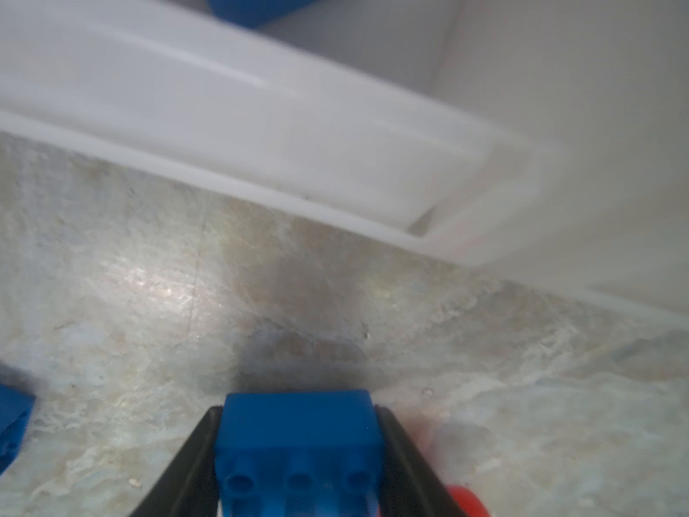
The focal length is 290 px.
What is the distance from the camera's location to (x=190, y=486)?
5.9 cm

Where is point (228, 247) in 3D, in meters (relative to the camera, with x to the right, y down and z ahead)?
(-0.036, -0.003, 0.084)

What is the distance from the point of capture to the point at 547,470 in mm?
136

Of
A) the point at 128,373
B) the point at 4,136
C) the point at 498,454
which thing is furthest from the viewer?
the point at 498,454

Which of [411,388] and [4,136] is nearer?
[4,136]

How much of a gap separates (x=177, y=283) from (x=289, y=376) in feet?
0.160

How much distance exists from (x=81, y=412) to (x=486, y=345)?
14.8cm

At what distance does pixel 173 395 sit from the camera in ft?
0.318

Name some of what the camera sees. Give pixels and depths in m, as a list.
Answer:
- blue brick (296, 443): 0.078 m

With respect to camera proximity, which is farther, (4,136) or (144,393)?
(144,393)

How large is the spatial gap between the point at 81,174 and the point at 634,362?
0.194 m

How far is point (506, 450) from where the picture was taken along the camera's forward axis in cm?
12.9

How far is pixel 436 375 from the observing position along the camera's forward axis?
0.367 feet

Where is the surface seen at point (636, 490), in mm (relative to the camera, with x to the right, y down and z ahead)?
(124, 94, 148)

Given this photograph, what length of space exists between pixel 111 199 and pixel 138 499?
0.118 m

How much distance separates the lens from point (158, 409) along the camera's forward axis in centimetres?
9.8

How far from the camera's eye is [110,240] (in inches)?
3.04

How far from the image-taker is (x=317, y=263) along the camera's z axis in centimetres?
9.1
